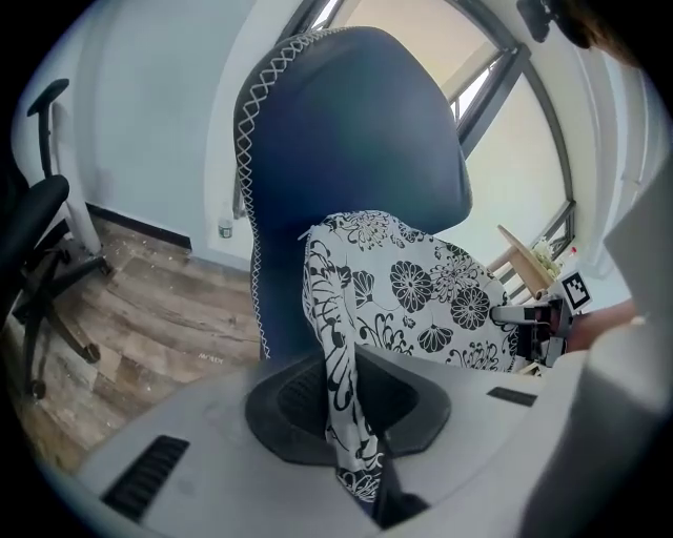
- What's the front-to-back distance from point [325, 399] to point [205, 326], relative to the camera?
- approx. 37.2 cm
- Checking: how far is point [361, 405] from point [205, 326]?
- approx. 62.3 cm
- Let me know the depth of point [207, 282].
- approx. 55.2 cm
